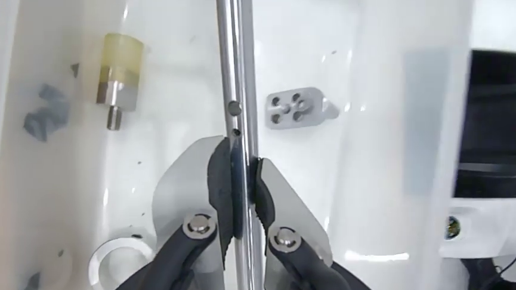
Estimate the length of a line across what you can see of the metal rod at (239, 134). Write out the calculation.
Physical span ≈ 1.3 cm
Opposite edges: (228, 135), (257, 134)
Span in the image = sqrt((257 - 228)^2 + (135 - 134)^2) = 29 px
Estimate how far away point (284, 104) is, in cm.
18.7
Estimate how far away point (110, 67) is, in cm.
17.6
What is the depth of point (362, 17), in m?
0.209
